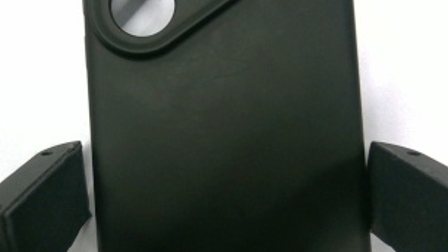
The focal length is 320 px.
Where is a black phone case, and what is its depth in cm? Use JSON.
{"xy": [233, 211], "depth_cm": 8.4}
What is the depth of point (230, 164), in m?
0.09
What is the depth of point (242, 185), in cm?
8.4
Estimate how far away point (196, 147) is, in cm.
8.4
